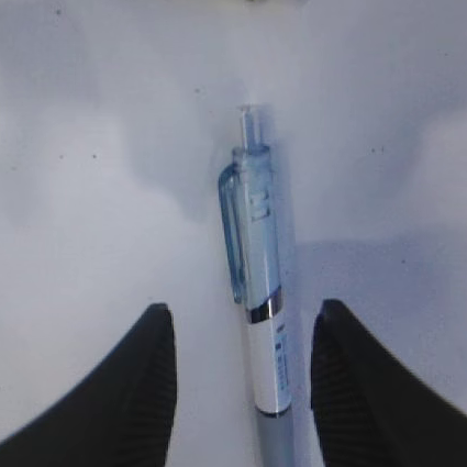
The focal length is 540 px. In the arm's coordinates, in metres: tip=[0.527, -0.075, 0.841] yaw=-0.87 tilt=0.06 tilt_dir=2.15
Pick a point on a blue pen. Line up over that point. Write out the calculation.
Blue pen: pixel (257, 298)
Spot straight below the gripper: (244, 243)
Offset right in the image ≈ 0.004 m
Offset up in the image ≈ -0.017 m
Image right, in the arm's axes = (cos(yaw), sin(yaw)) = (cos(-0.87), sin(-0.87)) = (0.645, -0.764)
Image up, in the arm's axes = (-sin(yaw), cos(yaw)) = (0.764, 0.645)
Move = offset right × image right + offset up × image up = 0.004 × (0.645, -0.764) + (-0.017) × (0.764, 0.645) = (-0.010, -0.014) m
Target = tip + move = (0.527, -0.075) + (-0.010, -0.014) = (0.517, -0.089) m
Distance to move = √((-0.010)² + (-0.014)²) = 0.017 m
Lined up already (within 0.02 m)? 0.017 < 0.02, so yes
